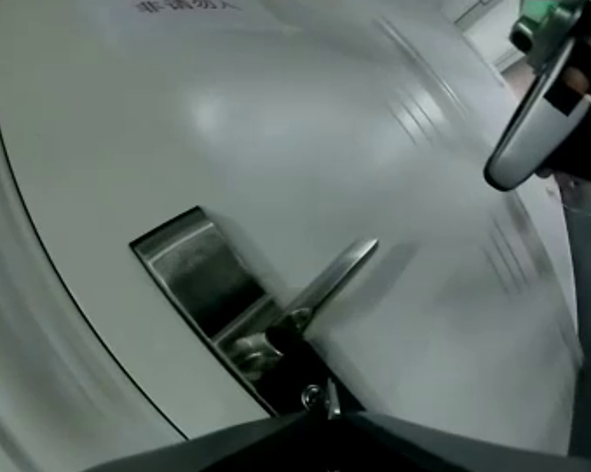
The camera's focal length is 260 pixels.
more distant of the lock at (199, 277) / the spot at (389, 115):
The spot at (389, 115)
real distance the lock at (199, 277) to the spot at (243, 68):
12.2 inches
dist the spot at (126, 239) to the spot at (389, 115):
19.5 inches
